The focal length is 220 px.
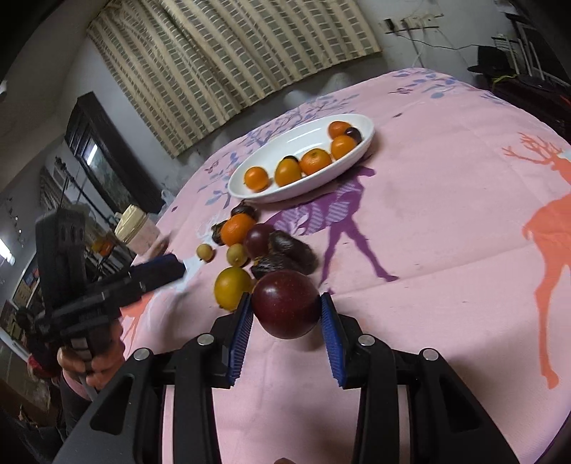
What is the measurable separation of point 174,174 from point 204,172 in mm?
1033

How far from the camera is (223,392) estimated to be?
143 mm

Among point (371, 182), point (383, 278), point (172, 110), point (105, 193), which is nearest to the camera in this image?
point (383, 278)

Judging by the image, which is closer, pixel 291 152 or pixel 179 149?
pixel 291 152

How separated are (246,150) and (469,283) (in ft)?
1.995

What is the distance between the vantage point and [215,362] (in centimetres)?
6.7

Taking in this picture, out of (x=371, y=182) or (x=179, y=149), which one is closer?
(x=371, y=182)

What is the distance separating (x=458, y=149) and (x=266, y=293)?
0.843 ft

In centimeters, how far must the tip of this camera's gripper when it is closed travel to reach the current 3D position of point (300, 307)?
2.5

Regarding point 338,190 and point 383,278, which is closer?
point 383,278

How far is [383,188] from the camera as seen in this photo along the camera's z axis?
0.212m

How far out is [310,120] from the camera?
1.655ft

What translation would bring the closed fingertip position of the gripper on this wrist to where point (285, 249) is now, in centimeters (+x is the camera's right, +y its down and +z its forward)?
(-0.2, -3.2, 4.5)

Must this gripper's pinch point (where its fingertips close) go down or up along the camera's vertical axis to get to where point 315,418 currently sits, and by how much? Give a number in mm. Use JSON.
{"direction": "down", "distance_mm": 68}

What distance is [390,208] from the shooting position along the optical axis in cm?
18.9

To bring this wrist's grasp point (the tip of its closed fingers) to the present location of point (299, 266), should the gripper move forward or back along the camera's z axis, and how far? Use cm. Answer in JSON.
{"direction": "forward", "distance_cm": 3.9}

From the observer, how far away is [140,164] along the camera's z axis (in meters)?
1.425

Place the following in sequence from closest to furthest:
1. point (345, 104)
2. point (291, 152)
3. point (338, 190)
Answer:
1. point (338, 190)
2. point (291, 152)
3. point (345, 104)

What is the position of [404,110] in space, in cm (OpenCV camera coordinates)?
(21.6, -24.2, 30.6)

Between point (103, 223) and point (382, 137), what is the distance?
2.559 m

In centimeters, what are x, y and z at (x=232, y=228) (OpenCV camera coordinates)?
(-6.4, -1.7, 25.4)

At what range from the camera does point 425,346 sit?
0.097m

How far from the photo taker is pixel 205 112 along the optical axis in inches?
38.61

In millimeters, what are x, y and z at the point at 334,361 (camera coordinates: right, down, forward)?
(18, 46, 76)

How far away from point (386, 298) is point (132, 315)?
408mm

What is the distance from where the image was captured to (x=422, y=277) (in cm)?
12.6

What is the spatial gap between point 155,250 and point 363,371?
0.469 meters
